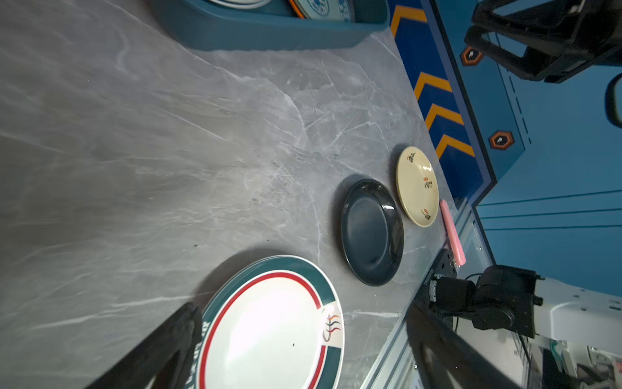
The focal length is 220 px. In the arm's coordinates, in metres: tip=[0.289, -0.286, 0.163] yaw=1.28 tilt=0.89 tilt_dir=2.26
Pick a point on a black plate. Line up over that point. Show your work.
Black plate: pixel (372, 227)
Going straight down, the gripper lands at: (213, 278)
Error right in the picture ≈ 0.239 m
Error up in the picture ≈ 0.055 m
Picture right, in the arm's axes = (cos(yaw), sin(yaw)) = (cos(1.28), sin(1.28)) = (0.287, 0.958)
Picture up, in the arm's axes = (-sin(yaw), cos(yaw)) = (-0.958, 0.287)
Move = error right × picture right + error up × picture up = 0.239 × (0.287, 0.958) + 0.055 × (-0.958, 0.287) = (0.016, 0.245) m
Target = tip + move = (0.289, -0.286) + (0.016, 0.245) = (0.305, -0.041) m
Length of the move = √(0.016² + 0.245²) = 0.246 m
Lined up before the move (within 0.02 m)? 0.246 ≥ 0.02, so no
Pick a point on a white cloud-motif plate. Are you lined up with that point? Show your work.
White cloud-motif plate: pixel (270, 343)
Going straight down, the gripper lands at: (213, 278)
Error right in the picture ≈ 0.065 m
Error up in the picture ≈ -0.067 m
Picture right, in the arm's axes = (cos(yaw), sin(yaw)) = (cos(1.28), sin(1.28)) = (0.287, 0.958)
Picture up, in the arm's axes = (-sin(yaw), cos(yaw)) = (-0.958, 0.287)
Move = error right × picture right + error up × picture up = 0.065 × (0.287, 0.958) + (-0.067) × (-0.958, 0.287) = (0.083, 0.043) m
Target = tip + move = (0.289, -0.286) + (0.083, 0.043) = (0.372, -0.243) m
Length of the move = √(0.083² + 0.043²) = 0.093 m
Lined up (within 0.02 m)? 0.093 ≥ 0.02, so no
